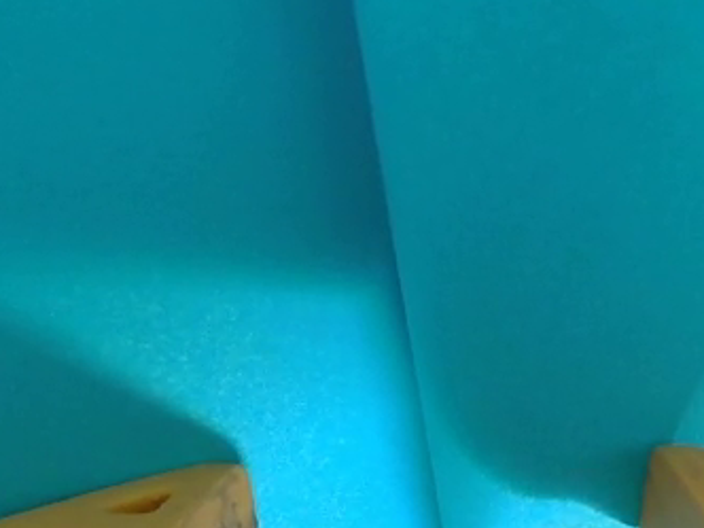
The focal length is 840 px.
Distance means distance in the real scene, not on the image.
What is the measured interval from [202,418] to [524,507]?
0.042 metres

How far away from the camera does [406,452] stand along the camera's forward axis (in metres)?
0.101

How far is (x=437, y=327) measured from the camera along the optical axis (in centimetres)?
9.3

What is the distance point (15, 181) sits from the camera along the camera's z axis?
0.069 meters

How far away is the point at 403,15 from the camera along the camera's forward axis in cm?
7.7

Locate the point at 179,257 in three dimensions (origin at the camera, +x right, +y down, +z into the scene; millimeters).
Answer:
(-16, -1, 79)

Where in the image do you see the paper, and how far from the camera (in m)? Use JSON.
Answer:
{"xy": [389, 96], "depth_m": 0.081}

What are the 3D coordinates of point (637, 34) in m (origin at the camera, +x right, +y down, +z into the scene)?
(0.028, -0.023, 0.079)

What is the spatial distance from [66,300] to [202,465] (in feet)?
0.083

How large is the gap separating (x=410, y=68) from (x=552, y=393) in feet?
0.133

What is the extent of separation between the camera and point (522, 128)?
0.268 ft

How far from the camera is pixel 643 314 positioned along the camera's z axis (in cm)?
9.1

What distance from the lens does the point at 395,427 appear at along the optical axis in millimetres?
99

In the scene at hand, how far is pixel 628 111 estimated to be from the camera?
0.269ft

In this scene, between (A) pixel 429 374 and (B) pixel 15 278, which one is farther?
(A) pixel 429 374

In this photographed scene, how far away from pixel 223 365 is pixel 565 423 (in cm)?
3.9
